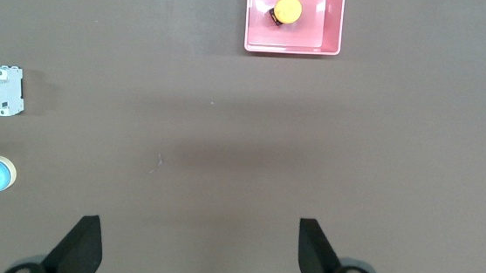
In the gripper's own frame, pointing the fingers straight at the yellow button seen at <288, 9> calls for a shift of 10.3 centimeters to the right and 15.7 centimeters up.
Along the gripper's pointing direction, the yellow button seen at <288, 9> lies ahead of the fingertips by 33.5 centimeters.
